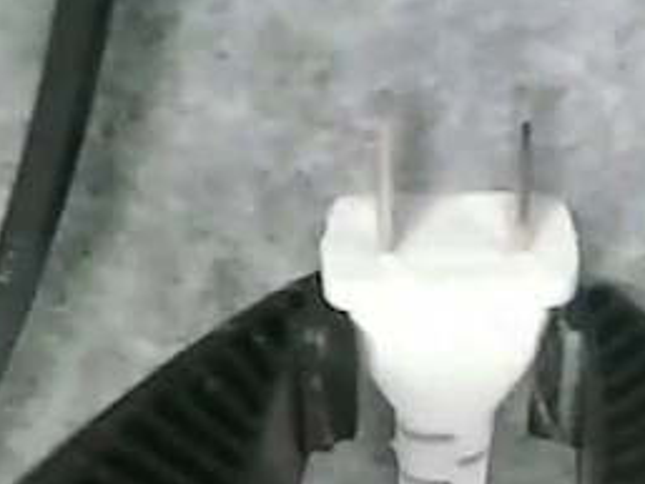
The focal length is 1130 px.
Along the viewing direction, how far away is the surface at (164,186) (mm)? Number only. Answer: 115
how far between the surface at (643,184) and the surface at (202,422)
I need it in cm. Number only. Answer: 4.8
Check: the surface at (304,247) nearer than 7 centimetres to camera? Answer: no
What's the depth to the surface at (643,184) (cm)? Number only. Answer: 11.2
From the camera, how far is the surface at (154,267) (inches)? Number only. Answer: 4.7
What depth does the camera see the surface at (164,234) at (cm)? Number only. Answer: 11.8
